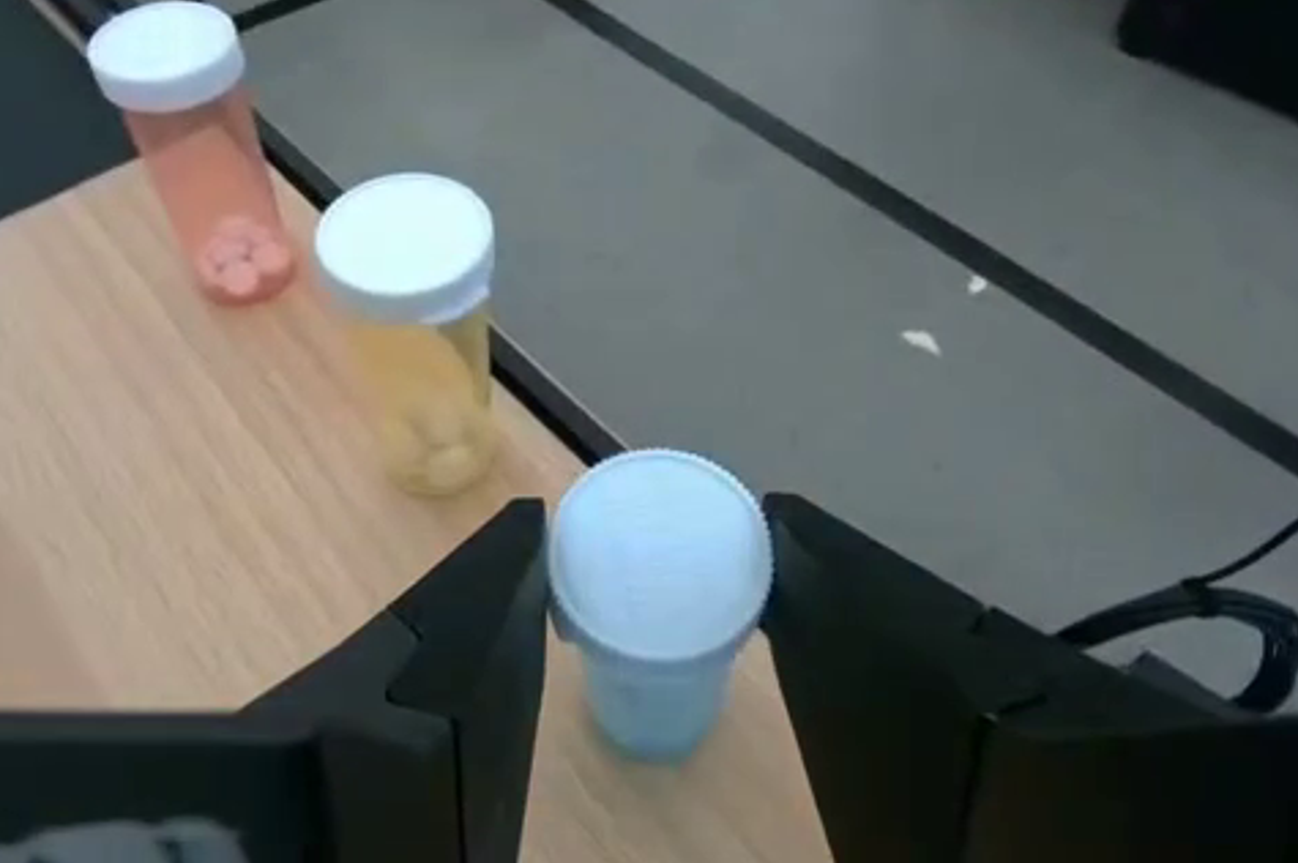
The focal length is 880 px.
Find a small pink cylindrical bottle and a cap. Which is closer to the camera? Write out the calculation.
Small pink cylindrical bottle: pixel (162, 55), depth ~ 16.0 cm
Cap: pixel (659, 547), depth ~ 10.3 cm
Depths: 10.3 < 16.0
Answer: cap
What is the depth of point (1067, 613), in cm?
111.1
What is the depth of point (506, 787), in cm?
7.5
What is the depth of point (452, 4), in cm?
191.2
